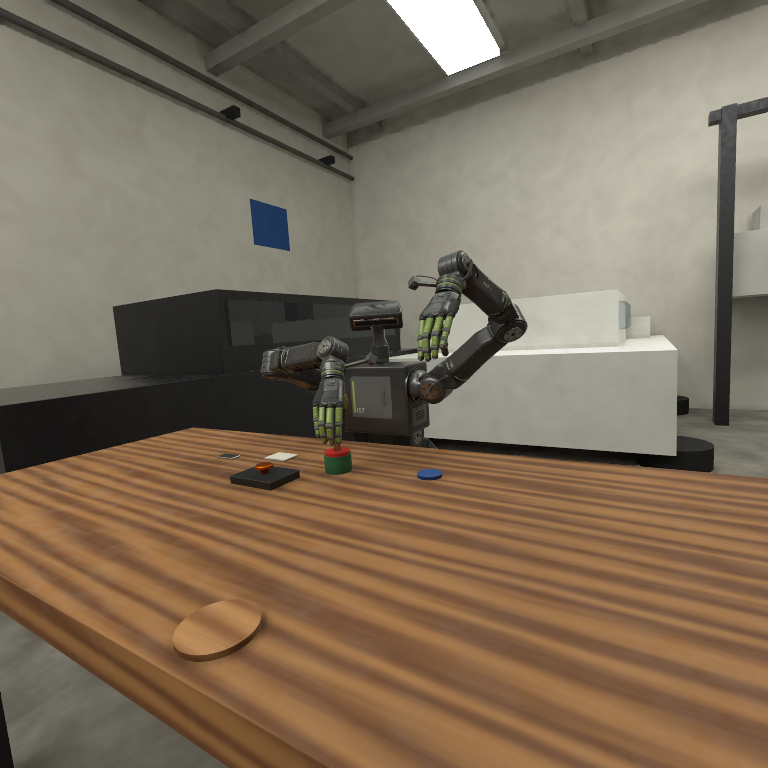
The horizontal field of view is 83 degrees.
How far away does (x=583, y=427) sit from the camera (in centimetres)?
343.7

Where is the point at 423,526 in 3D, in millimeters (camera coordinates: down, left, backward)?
(252, -70, -768)

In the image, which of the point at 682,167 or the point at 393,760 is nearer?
the point at 393,760

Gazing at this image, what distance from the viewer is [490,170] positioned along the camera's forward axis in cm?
643.4

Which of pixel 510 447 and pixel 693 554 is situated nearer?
pixel 693 554

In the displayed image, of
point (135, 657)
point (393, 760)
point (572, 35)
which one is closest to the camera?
point (393, 760)

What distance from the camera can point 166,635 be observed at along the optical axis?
521 mm

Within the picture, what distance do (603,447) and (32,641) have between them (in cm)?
360.4

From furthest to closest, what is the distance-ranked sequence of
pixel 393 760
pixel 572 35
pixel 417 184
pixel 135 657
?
pixel 417 184 > pixel 572 35 > pixel 135 657 > pixel 393 760

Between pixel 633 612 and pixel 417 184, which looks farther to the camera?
pixel 417 184

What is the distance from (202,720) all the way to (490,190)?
23.195 ft

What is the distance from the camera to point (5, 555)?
0.76 meters

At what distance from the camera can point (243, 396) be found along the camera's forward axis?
290.7cm

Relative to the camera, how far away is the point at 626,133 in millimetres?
5519

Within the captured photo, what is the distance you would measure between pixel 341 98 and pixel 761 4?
4.99 meters

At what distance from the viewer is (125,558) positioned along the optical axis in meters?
0.72

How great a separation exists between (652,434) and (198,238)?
502.8cm

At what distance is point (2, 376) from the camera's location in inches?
139.74

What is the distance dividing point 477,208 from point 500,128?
1111 millimetres

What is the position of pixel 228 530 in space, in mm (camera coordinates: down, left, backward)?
(272, 288, -804)

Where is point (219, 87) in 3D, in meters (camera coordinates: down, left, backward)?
(-3.578, 1.985, -5.231)

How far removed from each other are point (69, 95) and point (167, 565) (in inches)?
199.09

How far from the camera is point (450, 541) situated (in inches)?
27.82
